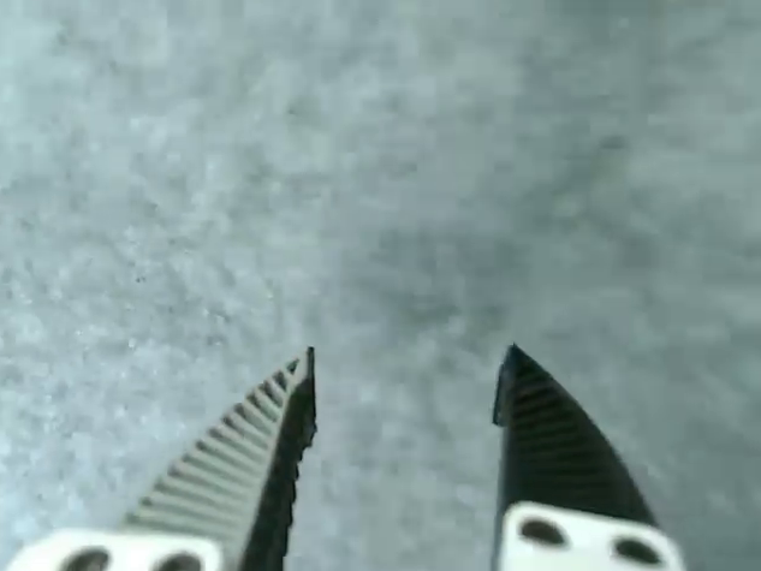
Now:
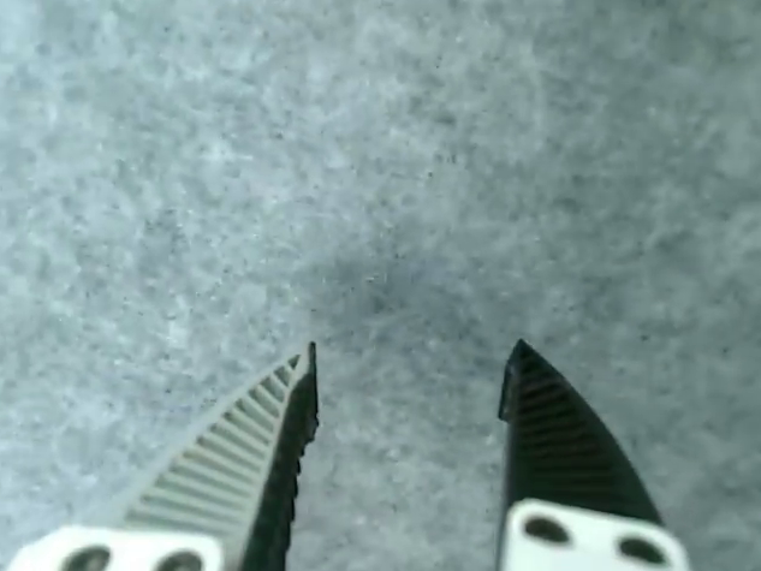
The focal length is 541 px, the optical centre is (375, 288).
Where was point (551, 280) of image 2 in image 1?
[210, 157]
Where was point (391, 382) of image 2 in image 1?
[107, 273]
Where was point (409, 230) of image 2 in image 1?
[85, 139]
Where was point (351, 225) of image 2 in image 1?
[39, 145]
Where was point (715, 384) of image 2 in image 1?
[370, 215]
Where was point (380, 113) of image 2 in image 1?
[40, 53]
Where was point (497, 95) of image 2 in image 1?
[124, 19]
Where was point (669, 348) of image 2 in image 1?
[322, 193]
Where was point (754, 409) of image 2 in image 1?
[410, 231]
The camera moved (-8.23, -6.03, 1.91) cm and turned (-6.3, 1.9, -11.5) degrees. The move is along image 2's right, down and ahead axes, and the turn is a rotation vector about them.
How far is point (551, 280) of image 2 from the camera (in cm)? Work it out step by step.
In image 1: (210, 157)
Lens distortion: small
With the camera's turn undone = (210, 157) rotated by (6.3, -1.9, 11.5) degrees = (221, 57)
Shift in x = 221 − 551 = -330 px
Pixels from centre = 221 − 375 = -154 px
Depth = (focal length × move right − pixels from centre × move ahead) ÷ shift = (541 × (-8.23) − (-154) × 1.91) ÷ (-330) = (-4452.43 − (-294.14)) ÷ (-330) = -4158.29 ÷ (-330) = 12.6 cm
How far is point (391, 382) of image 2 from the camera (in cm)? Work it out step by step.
In image 1: (107, 273)
Lens distortion: small
With the camera's turn undone = (107, 273) rotated by (6.3, -1.9, 11.5) degrees = (95, 156)
Shift in x = 95 − 391 = -296 px
Pixels from centre = 95 − 375 = -280 px
Depth = (focal length × move right − pixels from centre × move ahead) ÷ shift = (541 × (-8.23) − (-280) × 1.91) ÷ (-296) = (-4452.43 − (-534.8)) ÷ (-296) = -3917.63 ÷ (-296) = 13.2 cm
